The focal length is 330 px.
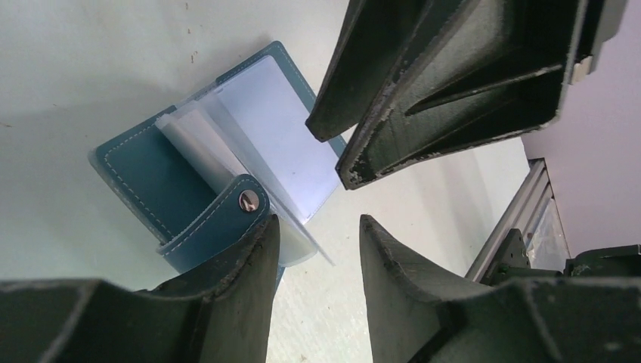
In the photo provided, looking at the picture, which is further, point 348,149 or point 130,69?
point 130,69

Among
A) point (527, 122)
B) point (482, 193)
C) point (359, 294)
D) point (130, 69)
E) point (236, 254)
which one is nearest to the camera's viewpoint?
point (236, 254)

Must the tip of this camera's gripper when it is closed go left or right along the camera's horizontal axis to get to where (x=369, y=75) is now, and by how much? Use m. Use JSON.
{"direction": "right", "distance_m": 0.022}

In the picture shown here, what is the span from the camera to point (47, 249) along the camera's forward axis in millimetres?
135

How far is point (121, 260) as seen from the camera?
0.499 ft

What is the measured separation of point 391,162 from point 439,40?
4.6 cm

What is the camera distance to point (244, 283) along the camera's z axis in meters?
0.079

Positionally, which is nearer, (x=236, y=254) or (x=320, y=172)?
(x=236, y=254)

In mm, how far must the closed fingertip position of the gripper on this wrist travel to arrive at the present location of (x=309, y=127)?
43

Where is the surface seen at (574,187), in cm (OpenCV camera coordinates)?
(45.4, 0.8, 57.9)

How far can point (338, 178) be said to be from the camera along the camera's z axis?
23.2 cm

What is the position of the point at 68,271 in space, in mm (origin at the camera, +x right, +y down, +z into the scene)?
(-110, 39, 139)

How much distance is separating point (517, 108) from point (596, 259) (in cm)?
29.7

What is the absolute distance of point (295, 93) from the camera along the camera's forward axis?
0.217 meters

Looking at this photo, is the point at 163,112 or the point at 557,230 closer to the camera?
the point at 163,112

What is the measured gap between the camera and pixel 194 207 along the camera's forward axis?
0.133m

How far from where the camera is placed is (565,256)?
604 mm

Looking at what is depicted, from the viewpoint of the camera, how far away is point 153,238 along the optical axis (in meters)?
0.162

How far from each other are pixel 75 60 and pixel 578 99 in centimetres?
65.1

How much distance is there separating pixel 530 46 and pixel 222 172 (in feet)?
0.413

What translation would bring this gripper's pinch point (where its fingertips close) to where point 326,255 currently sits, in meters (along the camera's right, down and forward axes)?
(0.005, 0.035, 0.085)

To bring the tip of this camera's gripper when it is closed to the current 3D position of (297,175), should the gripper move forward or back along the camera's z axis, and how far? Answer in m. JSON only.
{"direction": "forward", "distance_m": 0.058}

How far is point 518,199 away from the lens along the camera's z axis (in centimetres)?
49.0

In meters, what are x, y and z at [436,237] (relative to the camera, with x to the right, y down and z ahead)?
(0.116, 0.055, 0.330)

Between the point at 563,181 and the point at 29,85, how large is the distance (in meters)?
0.722

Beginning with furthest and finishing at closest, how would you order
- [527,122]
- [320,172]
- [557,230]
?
[557,230]
[320,172]
[527,122]

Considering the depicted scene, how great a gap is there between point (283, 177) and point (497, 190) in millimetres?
358
